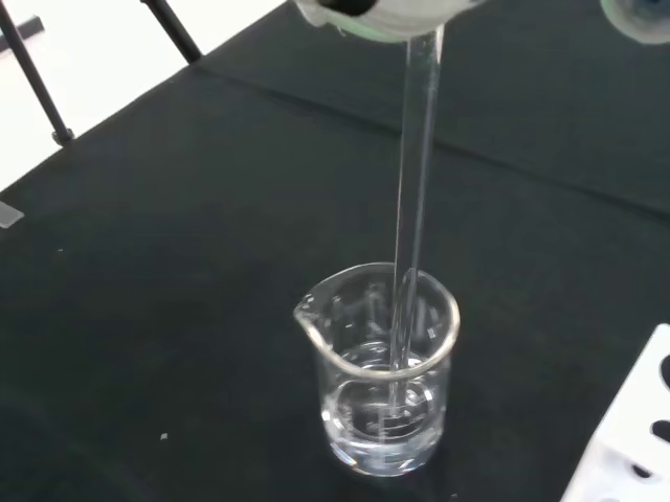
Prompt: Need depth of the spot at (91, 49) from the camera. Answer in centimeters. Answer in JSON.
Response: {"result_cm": 217.7}

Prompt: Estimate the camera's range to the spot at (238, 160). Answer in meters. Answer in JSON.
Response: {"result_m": 0.533}

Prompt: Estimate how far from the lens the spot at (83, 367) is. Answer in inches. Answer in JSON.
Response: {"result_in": 15.5}

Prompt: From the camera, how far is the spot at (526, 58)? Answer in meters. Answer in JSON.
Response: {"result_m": 0.625}

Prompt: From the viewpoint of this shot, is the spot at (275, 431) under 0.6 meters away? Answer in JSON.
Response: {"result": true}

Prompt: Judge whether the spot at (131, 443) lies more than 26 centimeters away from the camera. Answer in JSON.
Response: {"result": true}

